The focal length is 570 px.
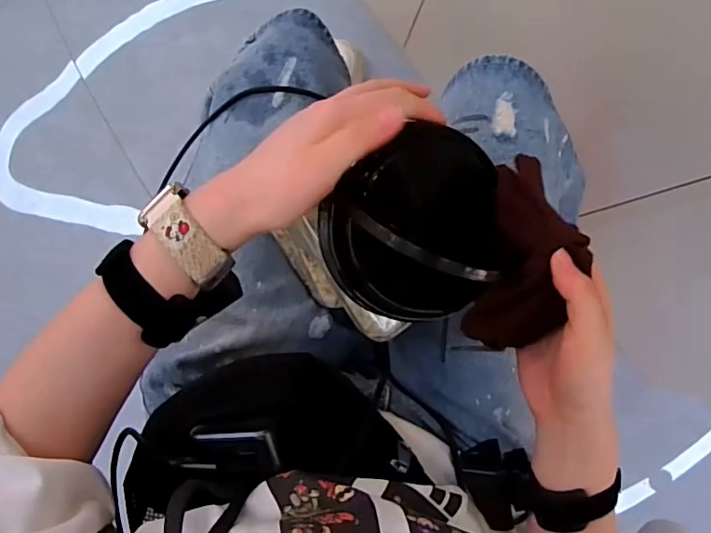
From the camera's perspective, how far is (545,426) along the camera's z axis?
1.070ft

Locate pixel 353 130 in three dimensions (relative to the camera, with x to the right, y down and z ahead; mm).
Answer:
(-3, -65, 275)

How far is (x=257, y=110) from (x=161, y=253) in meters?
0.23

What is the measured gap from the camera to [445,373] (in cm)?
44.4

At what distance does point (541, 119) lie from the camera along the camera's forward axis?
18.86 inches

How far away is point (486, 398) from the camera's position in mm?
434

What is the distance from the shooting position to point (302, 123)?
28.9 cm

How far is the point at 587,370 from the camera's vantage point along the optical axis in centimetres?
29.7

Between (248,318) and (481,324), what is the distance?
197 millimetres

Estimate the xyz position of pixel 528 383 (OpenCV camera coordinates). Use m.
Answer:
(0.104, 0.073, 0.337)

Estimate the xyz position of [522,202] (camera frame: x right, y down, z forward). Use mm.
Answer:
(94, -36, 311)

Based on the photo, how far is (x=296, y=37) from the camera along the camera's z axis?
0.51 meters

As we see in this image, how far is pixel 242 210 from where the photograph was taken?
28.9cm

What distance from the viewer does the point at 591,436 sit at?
31.0 cm
